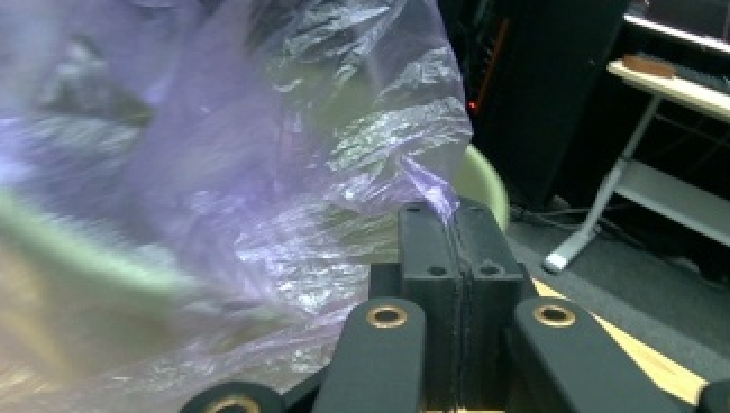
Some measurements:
- the spot at pixel (576, 209) depth value (m): 2.01
- the spot at pixel (614, 10) depth value (m): 1.50
- the spot at pixel (468, 5) depth value (m): 1.94
- the spot at pixel (582, 227) depth value (m): 1.92
- the spot at pixel (504, 81) depth value (m): 2.01
- the spot at pixel (490, 366) depth value (m): 0.08
